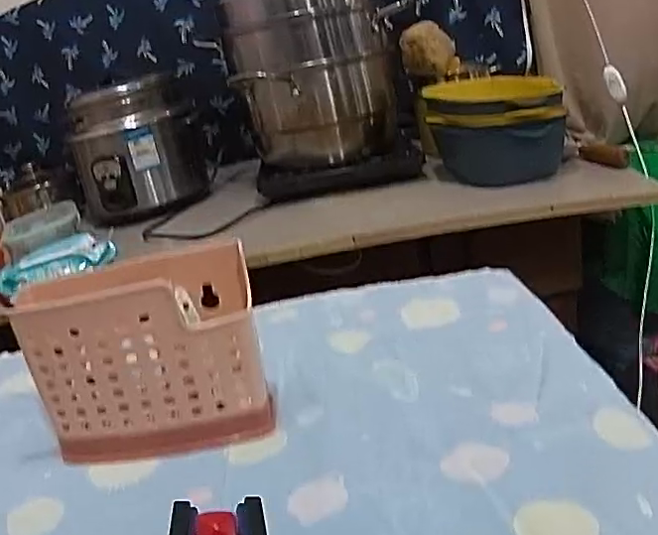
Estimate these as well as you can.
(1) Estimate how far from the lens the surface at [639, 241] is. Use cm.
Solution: 94.7
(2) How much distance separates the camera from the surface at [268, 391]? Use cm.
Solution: 52.7
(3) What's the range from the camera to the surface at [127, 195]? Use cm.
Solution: 106.9
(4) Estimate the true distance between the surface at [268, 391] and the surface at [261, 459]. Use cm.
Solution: 9.4
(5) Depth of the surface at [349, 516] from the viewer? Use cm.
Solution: 37.0
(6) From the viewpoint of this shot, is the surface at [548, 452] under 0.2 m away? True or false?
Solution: false
